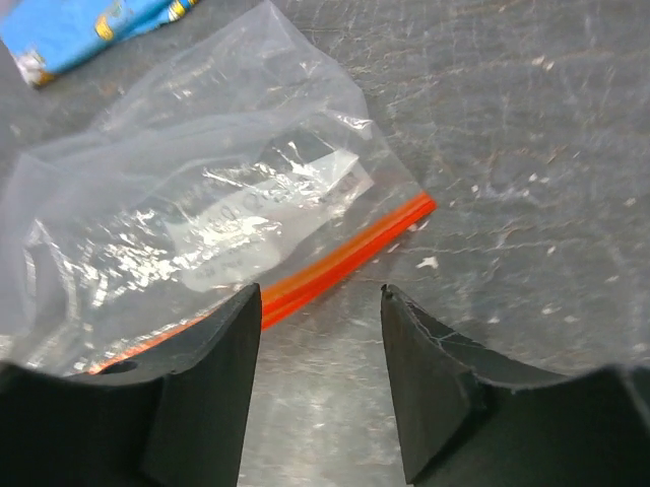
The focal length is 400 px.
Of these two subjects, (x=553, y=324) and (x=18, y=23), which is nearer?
(x=553, y=324)

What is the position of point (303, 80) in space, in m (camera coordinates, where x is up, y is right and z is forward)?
(0.125, -0.016, 0.300)

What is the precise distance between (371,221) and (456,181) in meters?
0.056

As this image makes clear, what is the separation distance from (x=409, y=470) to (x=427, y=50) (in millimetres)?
260

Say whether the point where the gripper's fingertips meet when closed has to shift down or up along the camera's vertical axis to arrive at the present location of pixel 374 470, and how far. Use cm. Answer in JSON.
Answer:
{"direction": "down", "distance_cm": 10.1}

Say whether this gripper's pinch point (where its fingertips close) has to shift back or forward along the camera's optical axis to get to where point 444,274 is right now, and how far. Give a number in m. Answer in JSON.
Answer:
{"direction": "forward", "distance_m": 0.074}

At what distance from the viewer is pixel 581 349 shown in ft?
0.627

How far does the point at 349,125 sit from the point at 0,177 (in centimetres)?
37.1

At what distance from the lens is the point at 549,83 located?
23.5 centimetres

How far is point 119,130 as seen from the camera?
357 millimetres

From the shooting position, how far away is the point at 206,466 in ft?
0.267

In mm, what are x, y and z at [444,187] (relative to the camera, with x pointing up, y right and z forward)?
(35, 72, 238)

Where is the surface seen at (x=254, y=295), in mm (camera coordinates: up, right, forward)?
(-17, -24, 133)

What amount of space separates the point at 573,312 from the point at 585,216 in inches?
2.05

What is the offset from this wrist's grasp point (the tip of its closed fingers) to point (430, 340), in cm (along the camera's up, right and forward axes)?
(-0.5, 2.6, -5.7)

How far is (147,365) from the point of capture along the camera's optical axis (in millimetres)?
75

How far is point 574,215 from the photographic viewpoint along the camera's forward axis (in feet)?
0.687

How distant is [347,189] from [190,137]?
0.151 meters

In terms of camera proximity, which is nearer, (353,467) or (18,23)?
(353,467)

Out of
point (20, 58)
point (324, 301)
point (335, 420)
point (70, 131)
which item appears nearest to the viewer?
point (335, 420)

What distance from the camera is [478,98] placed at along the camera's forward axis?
0.247 meters

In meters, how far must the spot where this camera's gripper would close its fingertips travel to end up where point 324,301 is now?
0.095

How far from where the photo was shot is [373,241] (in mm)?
230

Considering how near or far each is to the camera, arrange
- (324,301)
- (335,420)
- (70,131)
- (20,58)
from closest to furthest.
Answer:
(335,420) < (324,301) < (70,131) < (20,58)

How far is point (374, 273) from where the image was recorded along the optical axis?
23.7 cm

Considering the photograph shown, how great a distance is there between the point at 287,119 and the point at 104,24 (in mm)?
241

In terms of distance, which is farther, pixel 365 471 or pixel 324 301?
pixel 324 301
